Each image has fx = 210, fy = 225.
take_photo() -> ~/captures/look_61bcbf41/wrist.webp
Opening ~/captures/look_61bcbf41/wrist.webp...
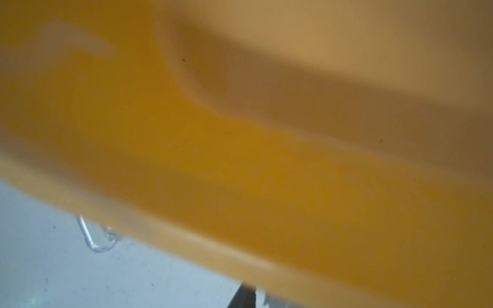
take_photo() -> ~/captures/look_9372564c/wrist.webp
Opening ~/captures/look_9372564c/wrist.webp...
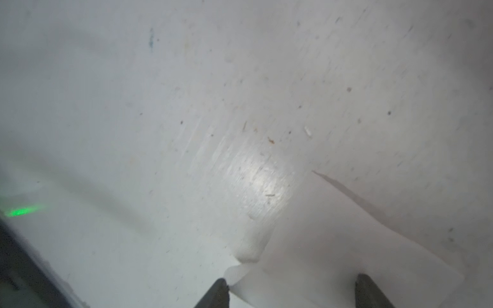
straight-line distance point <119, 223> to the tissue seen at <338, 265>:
12.9 centimetres
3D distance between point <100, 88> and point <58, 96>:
3.5 centimetres
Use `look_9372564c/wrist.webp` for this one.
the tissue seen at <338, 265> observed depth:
8.8 centimetres
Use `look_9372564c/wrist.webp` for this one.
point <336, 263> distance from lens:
8.8 centimetres
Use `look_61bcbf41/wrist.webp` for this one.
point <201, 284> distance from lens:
11.9 centimetres
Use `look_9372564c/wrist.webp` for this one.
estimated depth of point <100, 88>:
13.2 centimetres
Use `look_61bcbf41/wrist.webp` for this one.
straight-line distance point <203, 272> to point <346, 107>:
10.6 centimetres
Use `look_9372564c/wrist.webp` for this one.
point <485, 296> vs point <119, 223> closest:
point <485, 296>
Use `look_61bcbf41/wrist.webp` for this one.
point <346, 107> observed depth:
8.1 centimetres
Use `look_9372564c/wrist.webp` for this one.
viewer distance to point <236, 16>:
9.5 centimetres
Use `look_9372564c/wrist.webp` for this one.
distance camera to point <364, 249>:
8.3 centimetres
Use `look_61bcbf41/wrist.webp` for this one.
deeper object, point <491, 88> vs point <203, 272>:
point <203, 272>
